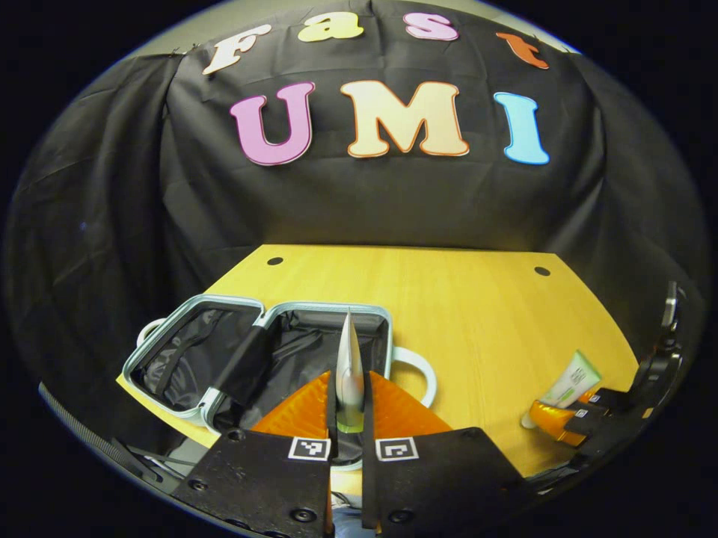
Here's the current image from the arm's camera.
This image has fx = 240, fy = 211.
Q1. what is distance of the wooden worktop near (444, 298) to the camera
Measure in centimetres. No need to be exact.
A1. It's roughly 52 centimetres from the lens.

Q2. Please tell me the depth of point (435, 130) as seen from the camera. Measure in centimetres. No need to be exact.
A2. I'd say 53 centimetres.

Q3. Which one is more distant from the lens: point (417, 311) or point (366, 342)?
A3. Point (417, 311) lies farther out.

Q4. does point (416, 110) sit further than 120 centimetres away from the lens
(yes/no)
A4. No.

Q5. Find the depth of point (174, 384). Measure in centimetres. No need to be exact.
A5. Point (174, 384) sits about 28 centimetres away.

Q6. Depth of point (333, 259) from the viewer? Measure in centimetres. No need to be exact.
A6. Its depth is about 72 centimetres.

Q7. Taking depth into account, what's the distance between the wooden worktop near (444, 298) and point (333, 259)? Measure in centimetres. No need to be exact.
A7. I'd say 36 centimetres.

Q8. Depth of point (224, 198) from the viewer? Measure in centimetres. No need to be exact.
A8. It's about 75 centimetres away.

